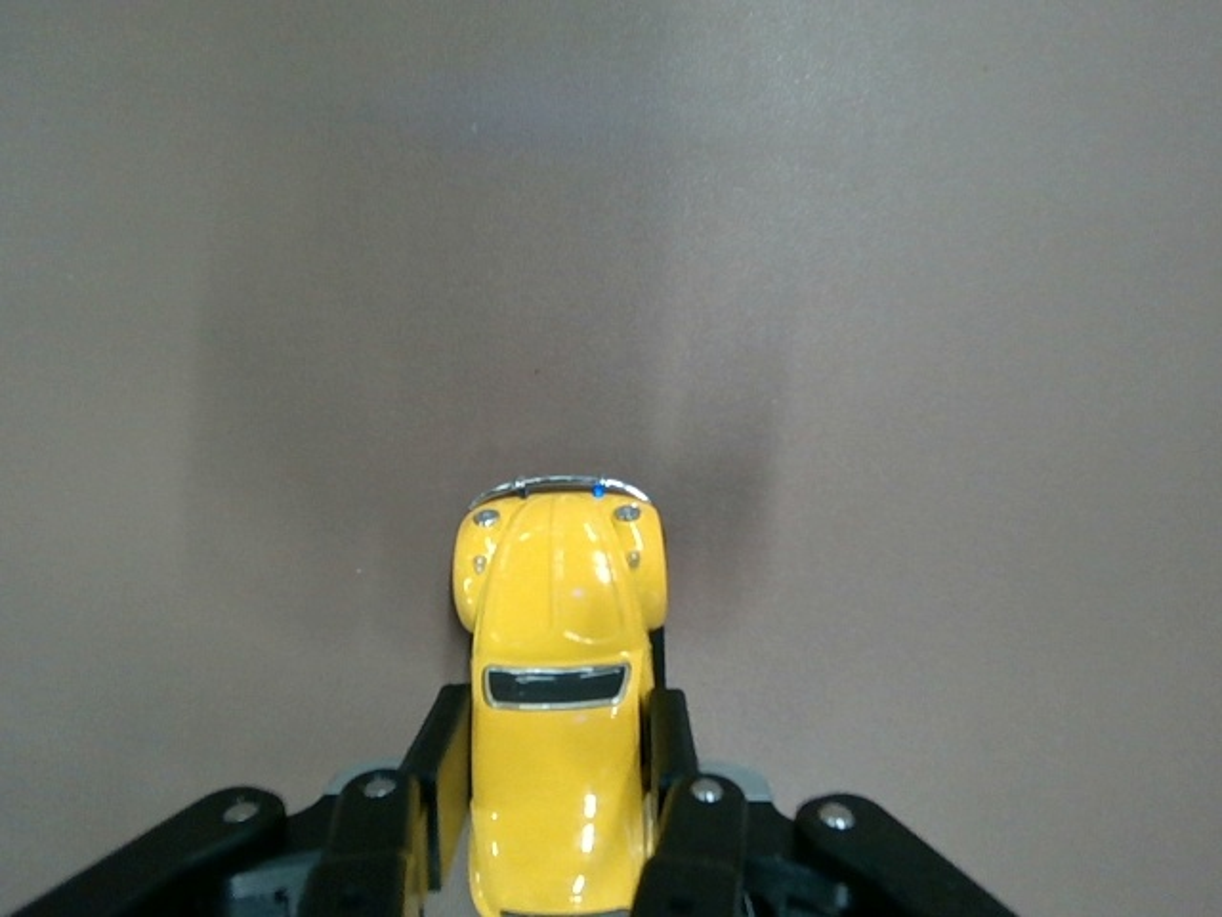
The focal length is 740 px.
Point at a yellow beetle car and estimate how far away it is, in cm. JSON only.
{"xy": [562, 553], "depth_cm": 15.3}
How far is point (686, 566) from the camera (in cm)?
17.6
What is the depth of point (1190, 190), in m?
0.175
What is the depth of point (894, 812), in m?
0.177
